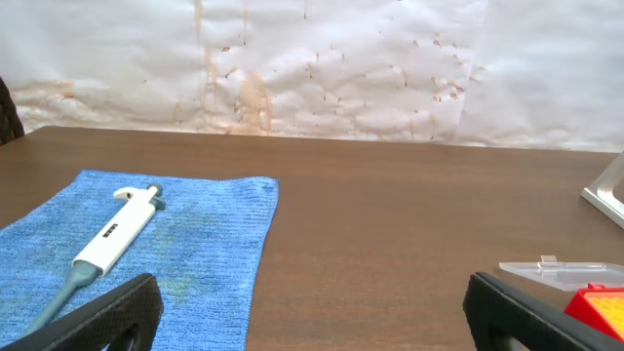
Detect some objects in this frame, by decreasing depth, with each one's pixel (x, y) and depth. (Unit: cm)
silver metal stand: [600, 193], 44.9 cm
blue towel: [204, 251], 34.5 cm
clear plastic lid: [565, 276], 33.0 cm
white pipette: [98, 256], 31.2 cm
red pipette tip box: [600, 307], 23.2 cm

